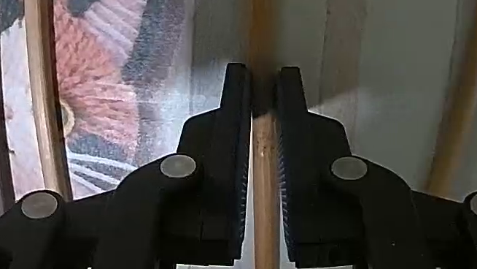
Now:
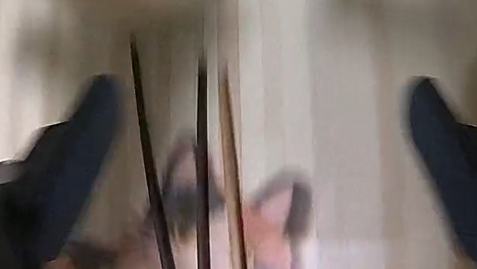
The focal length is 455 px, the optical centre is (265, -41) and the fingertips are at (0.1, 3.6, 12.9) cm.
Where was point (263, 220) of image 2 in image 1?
[90, 42]
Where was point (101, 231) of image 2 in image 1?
out of view
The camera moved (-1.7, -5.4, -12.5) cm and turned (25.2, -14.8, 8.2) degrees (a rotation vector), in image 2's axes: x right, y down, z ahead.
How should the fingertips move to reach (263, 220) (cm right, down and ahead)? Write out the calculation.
Same point in image 1: (90, 42)
Lens distortion: too large to triangulate
Depth by eye ~ 21.3 cm
Right of the camera ~ -0.1 cm
Down from the camera ~ 13.9 cm
From the fingertips = (right, down, depth) - fingertips = (-0.1, 13.9, 21.3) - (0.1, 3.6, 12.9) = (-0.2, 10.3, 8.4) cm
Would closing now pinch that exact spot? no
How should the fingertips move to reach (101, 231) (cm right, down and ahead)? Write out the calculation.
Same point in image 1: out of view, so can't triangulate
Depth by eye ~ 23.2 cm
Right of the camera ~ -10.3 cm
Down from the camera ~ 16.8 cm
From the fingertips = (right, down, depth) - fingertips = (-10.3, 16.8, 23.2) - (0.1, 3.6, 12.9) = (-10.4, 13.2, 10.3) cm
Would closing now pinch that exact spot? no
